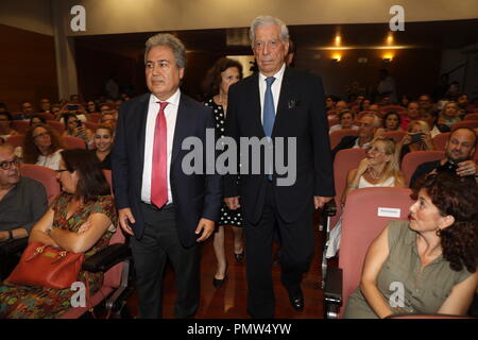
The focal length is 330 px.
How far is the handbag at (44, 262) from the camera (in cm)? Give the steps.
Endpoints: (18, 262), (78, 275)
Physical size: about 29.7 cm
Apparent size = sqrt((78 - 18)^2 + (275 - 262)^2) = 61 px
Distance from the camera = focal length * physical size / apparent size = 330 * 29.7 / 61 = 160.7 cm
